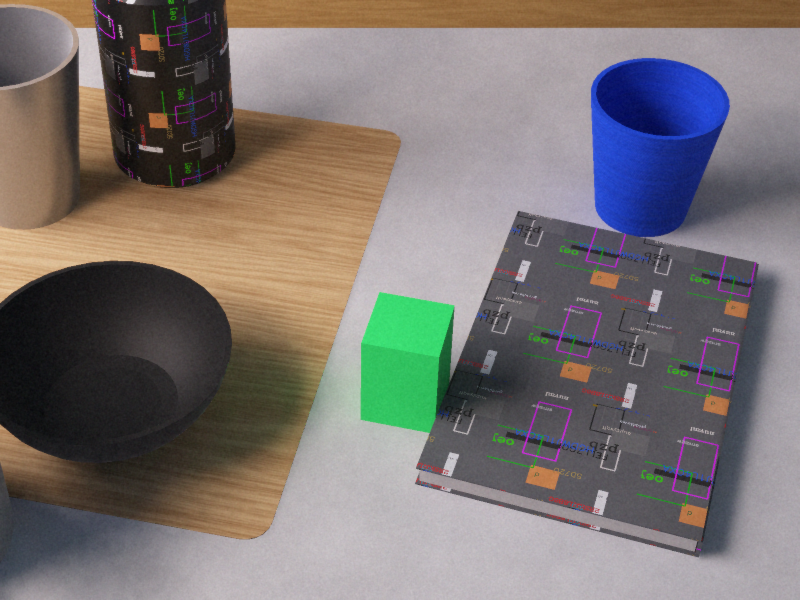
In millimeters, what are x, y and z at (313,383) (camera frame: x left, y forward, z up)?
(45, 756, -43)

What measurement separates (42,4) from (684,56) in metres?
0.65

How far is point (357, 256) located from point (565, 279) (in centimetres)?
11.8

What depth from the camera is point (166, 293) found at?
75.4 centimetres

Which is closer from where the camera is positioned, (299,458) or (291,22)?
(299,458)

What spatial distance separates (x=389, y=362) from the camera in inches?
27.79

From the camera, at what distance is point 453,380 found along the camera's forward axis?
2.439ft

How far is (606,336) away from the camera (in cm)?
76.9

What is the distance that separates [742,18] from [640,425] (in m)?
0.77

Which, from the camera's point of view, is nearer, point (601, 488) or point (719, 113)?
point (601, 488)

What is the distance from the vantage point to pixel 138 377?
750 mm

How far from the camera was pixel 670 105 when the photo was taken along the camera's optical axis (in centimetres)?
85.0

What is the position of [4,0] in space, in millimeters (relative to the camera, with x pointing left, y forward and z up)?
(365, 1350, 276)

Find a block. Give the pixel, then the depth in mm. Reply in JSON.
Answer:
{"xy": [406, 361], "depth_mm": 703}

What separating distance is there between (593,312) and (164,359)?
8.96 inches

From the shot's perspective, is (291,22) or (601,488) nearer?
(601,488)

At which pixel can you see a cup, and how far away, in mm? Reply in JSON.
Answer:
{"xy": [649, 165], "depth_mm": 801}

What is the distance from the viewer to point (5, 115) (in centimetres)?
77.0

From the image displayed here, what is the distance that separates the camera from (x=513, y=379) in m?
0.74
